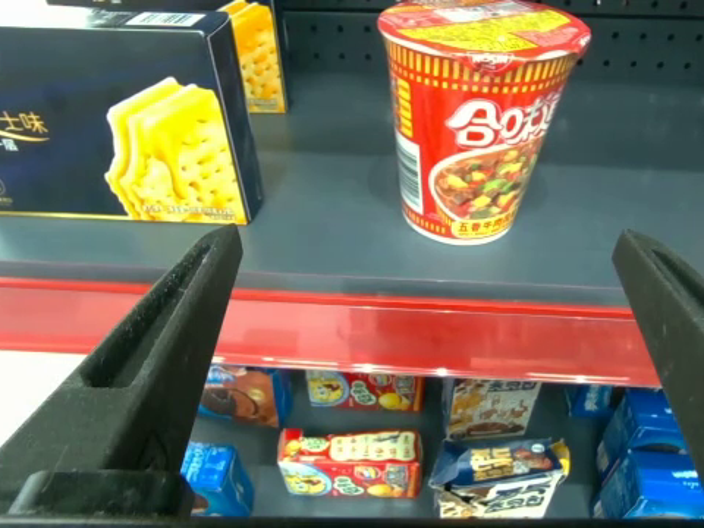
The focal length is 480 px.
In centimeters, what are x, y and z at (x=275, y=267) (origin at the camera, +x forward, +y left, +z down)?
(24.1, 3.8, 0.2)

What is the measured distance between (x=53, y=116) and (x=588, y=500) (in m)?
0.62

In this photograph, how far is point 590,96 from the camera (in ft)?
1.28

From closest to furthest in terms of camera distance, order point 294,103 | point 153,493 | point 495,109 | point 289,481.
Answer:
point 153,493 → point 495,109 → point 294,103 → point 289,481

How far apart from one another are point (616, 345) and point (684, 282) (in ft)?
0.44

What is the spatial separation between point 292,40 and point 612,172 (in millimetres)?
302

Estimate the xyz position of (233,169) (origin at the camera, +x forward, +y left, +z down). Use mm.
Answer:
(250, 60, -48)

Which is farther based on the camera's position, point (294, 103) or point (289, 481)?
point (289, 481)

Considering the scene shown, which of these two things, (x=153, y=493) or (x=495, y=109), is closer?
(x=153, y=493)

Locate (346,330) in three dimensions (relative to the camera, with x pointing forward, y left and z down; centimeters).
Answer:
(23.3, 0.2, 3.3)

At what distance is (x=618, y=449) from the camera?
50.4cm

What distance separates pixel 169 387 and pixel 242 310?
0.500 ft

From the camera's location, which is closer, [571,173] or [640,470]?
[571,173]

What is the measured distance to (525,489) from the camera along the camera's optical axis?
1.357 feet

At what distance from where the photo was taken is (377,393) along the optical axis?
0.60 metres

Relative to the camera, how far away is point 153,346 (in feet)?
0.29

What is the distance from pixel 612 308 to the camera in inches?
8.45

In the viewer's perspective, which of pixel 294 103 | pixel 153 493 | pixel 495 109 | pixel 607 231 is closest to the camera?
pixel 153 493

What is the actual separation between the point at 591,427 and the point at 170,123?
59.4 centimetres

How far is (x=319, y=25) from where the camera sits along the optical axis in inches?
17.07

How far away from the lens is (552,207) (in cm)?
27.0

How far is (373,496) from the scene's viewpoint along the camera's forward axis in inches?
21.33

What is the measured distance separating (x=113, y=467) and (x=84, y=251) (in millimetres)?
218
